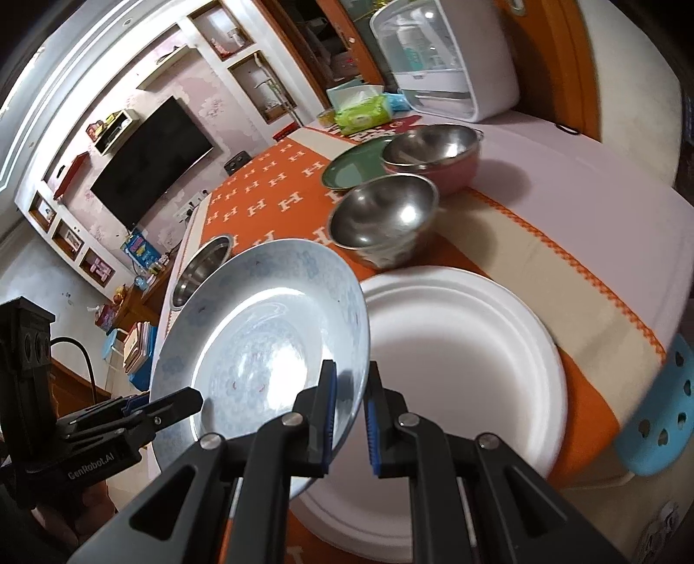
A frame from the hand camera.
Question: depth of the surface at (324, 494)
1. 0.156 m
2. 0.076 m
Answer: 1.

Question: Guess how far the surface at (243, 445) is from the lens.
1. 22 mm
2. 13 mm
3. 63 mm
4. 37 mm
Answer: 3.

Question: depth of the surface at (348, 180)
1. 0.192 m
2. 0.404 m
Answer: 2.

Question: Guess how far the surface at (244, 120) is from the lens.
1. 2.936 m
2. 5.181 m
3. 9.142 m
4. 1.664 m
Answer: 4.

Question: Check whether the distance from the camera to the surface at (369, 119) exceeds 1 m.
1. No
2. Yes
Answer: 1.

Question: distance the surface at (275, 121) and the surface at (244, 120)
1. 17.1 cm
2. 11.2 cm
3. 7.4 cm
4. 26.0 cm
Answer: 4.

